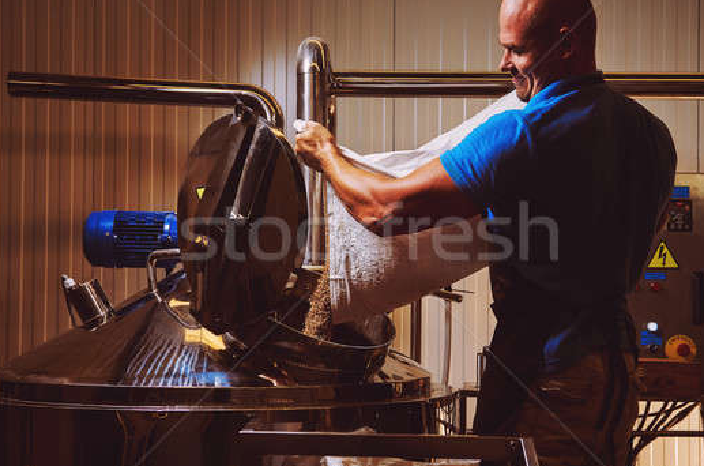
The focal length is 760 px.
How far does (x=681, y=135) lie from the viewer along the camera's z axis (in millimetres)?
3409

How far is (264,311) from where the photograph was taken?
1302 mm

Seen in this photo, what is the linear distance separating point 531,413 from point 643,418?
1911 millimetres

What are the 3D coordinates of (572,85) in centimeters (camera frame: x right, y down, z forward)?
(36, -24, 123)

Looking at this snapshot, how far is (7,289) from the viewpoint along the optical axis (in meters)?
3.19

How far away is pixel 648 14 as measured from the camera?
341 cm

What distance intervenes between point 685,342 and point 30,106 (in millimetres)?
2824

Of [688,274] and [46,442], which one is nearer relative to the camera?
[46,442]

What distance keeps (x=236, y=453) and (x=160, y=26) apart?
2692mm

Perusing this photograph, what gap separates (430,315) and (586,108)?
7.39 ft

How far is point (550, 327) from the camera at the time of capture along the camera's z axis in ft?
3.87

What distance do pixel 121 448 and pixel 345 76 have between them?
3.39 ft

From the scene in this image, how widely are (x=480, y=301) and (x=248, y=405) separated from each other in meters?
2.20

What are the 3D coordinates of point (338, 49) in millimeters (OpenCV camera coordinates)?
(-61, -823, 3413)

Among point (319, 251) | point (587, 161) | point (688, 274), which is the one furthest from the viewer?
point (688, 274)

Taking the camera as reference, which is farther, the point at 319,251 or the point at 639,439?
the point at 639,439

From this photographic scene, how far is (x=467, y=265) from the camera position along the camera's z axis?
131 cm

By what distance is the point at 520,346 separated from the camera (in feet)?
3.91

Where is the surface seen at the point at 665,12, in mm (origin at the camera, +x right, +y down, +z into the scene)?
(1420, -997, 3411)

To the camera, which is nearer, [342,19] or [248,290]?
[248,290]

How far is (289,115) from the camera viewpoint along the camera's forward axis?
3.37 metres

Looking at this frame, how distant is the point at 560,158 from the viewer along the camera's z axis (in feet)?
3.77

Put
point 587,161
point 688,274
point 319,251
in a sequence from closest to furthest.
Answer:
point 587,161 → point 319,251 → point 688,274
